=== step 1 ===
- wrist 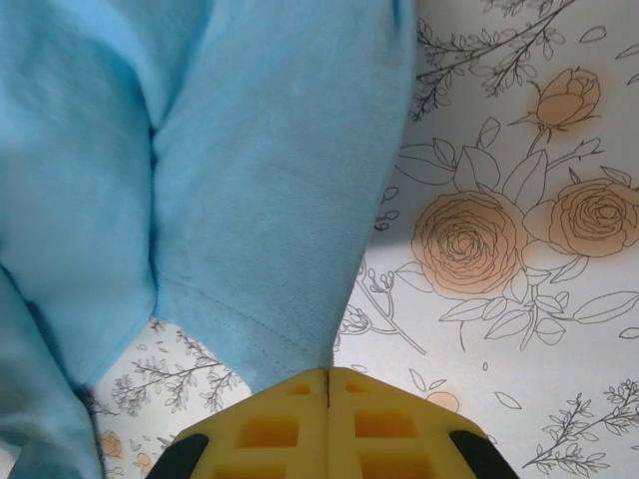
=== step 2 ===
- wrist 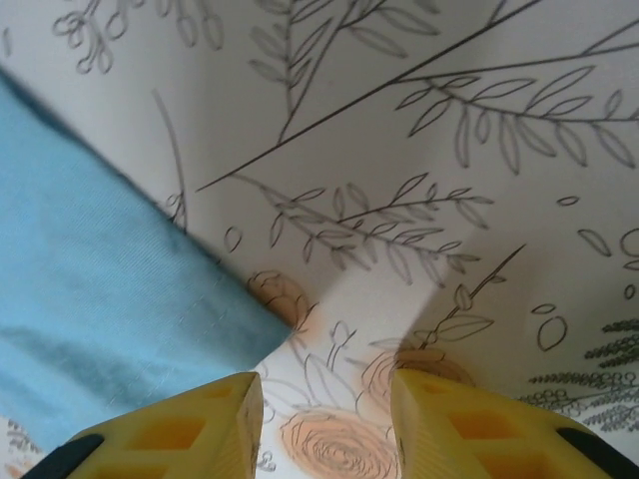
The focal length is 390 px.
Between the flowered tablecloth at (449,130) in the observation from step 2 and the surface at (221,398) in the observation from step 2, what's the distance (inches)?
2.6 inches
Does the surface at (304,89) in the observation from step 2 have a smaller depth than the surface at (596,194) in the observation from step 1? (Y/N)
Y
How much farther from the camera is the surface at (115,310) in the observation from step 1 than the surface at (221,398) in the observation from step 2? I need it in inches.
4.5 inches
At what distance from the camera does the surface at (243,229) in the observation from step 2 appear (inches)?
3.5 inches
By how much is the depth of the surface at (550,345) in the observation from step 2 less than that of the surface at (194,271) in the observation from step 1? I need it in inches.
3.0 inches
